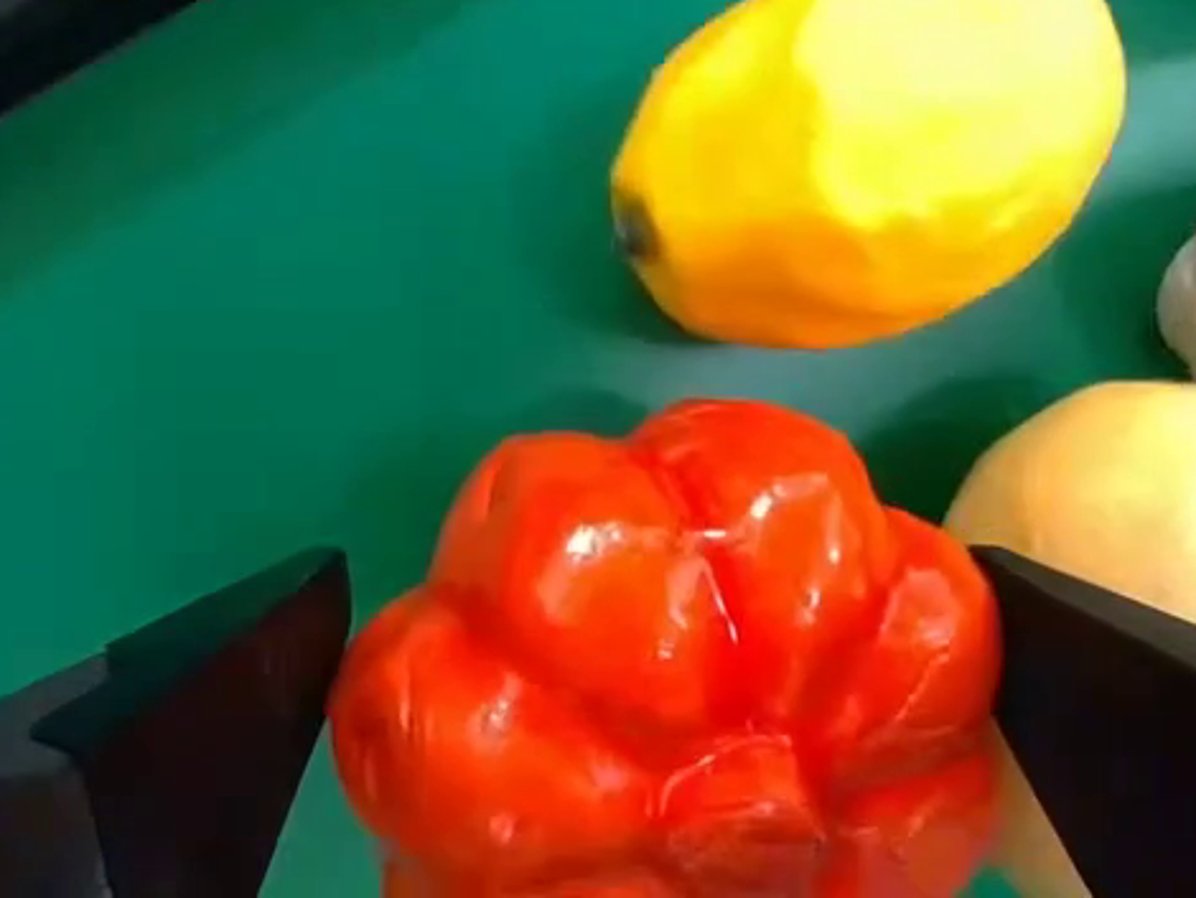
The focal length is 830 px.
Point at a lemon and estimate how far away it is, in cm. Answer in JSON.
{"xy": [876, 146], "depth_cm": 7.9}
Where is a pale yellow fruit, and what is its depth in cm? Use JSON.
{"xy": [1156, 530], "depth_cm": 9.3}
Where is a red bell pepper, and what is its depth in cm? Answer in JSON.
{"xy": [662, 632], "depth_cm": 6.7}
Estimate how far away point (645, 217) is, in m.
0.089
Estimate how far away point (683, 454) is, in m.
0.074
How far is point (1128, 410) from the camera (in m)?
0.102
